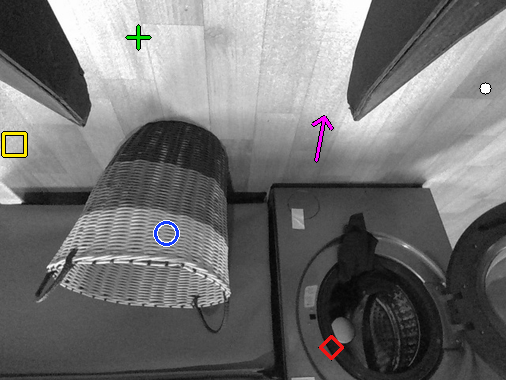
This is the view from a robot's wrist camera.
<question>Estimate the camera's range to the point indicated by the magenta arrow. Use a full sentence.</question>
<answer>The estimated depth of the point indicated by the magenta arrow from the camera is 88.3 cm.</answer>
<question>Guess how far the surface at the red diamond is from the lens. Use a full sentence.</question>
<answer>In camera coordinates, the surface at the red diamond has a depth of 86.7 cm.</answer>
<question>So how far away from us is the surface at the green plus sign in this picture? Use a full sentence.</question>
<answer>From the lens, the surface at the green plus sign is about 66.1 cm away.</answer>
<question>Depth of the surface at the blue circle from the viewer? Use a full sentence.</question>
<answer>By my estimate, the surface at the blue circle is 68.5 cm from the camera.</answer>
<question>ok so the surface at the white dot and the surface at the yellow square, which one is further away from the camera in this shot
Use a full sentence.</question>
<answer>Of the surface at the white dot and the surface at the yellow square, the camera is farther from the surface at the yellow square.</answer>
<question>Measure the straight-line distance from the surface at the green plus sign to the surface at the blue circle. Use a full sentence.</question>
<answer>The segment joining the surface at the green plus sign and the surface at the blue circle has a length of 42.1 cm.</answer>
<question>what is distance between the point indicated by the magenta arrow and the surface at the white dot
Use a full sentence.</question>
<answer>Between the point indicated by the magenta arrow and the surface at the white dot, the distance is 41.2 cm.</answer>
